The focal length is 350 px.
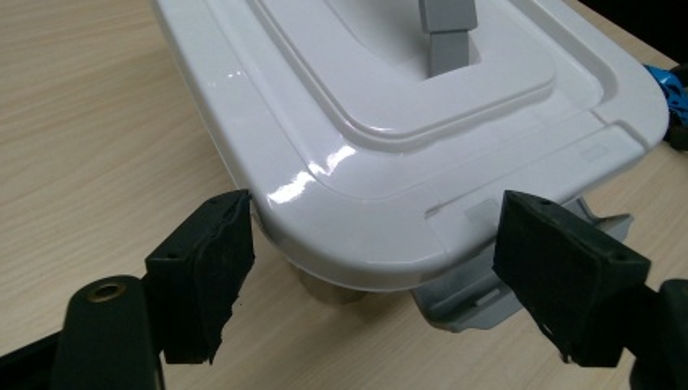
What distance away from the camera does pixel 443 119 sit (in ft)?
0.46

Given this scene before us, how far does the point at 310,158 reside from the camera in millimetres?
119

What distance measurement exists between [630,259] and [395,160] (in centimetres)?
7.7

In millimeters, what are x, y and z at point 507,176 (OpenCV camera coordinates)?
(57, -7, 123)

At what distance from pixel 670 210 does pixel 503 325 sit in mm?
191

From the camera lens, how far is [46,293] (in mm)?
198

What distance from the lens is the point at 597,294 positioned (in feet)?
0.22

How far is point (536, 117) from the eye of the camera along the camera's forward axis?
16.1 cm

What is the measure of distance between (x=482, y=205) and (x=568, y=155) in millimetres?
54

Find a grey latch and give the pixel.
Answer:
(487, 293)

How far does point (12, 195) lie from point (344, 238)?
249mm

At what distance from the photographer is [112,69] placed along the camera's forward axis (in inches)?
11.44

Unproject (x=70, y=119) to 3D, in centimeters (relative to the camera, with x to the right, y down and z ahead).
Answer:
(-20.3, -5.6, 25.9)

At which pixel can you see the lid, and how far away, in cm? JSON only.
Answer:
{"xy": [390, 122], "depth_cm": 13.2}

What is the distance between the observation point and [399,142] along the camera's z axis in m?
0.13

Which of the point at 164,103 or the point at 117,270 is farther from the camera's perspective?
the point at 164,103

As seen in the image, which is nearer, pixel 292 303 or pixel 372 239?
pixel 372 239

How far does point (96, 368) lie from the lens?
0.160 ft

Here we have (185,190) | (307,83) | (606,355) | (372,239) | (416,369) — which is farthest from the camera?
(185,190)
